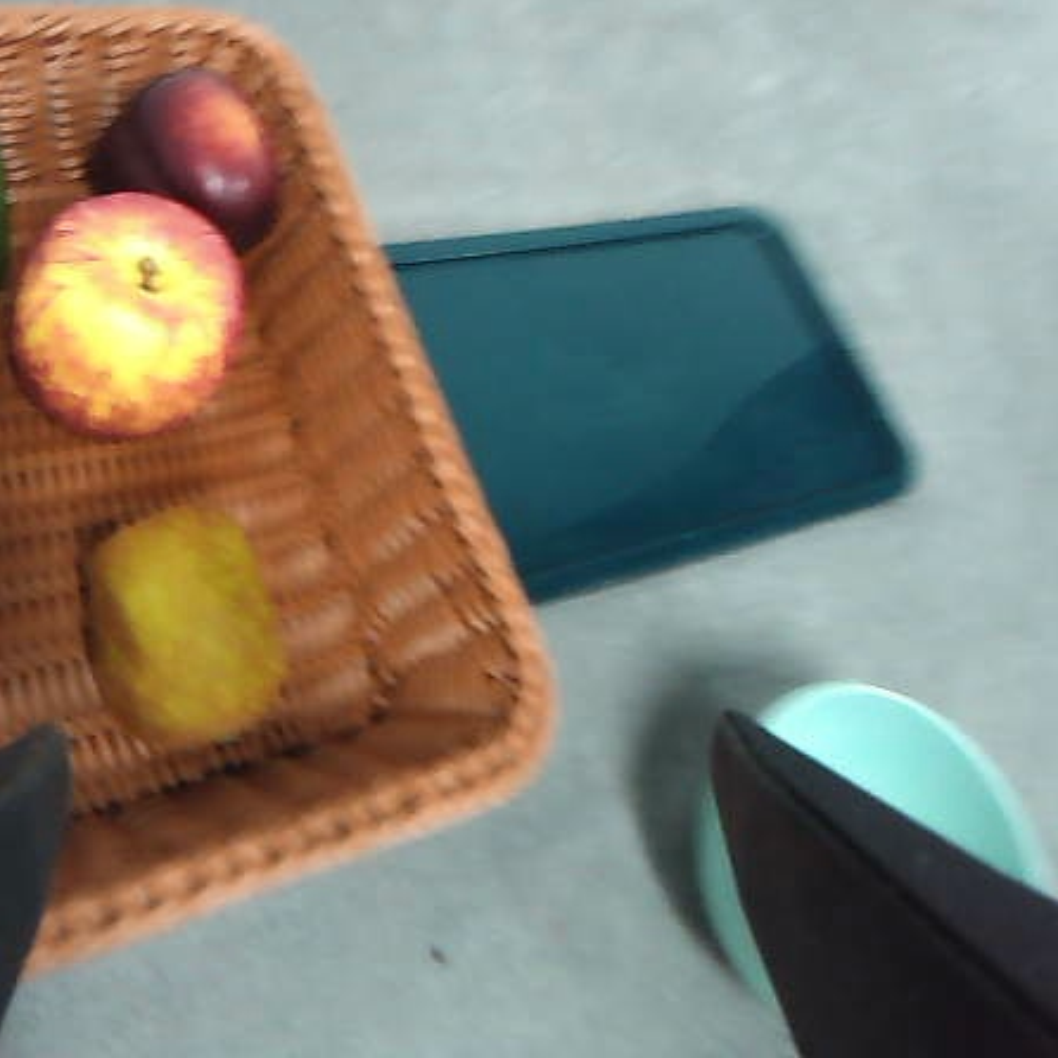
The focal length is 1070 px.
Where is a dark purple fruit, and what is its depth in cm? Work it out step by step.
Pixel: (195, 145)
Opposite edges: (119, 116), (280, 180)
Size in pixels = √((280 − 119)² + (180 − 116)²) = 173 px
Actual size ≈ 5.7 cm
Depth = focal length × actual size / size in pixels = 1070 × 5.7 / 173 = 35.3 cm
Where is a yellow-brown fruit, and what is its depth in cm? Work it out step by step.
Pixel: (181, 622)
Opposite edges: (146, 517), (220, 740)
Size in pixels = √((220 − 146)² + (740 − 517)²) = 235 px
Actual size ≈ 6.7 cm
Depth = focal length × actual size / size in pixels = 1070 × 6.7 / 235 = 30.5 cm
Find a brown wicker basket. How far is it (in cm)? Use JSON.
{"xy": [451, 542], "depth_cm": 34.4}
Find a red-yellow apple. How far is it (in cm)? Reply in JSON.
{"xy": [129, 311], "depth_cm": 31.4}
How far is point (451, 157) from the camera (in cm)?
49.6
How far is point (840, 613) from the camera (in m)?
0.46
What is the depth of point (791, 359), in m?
0.51
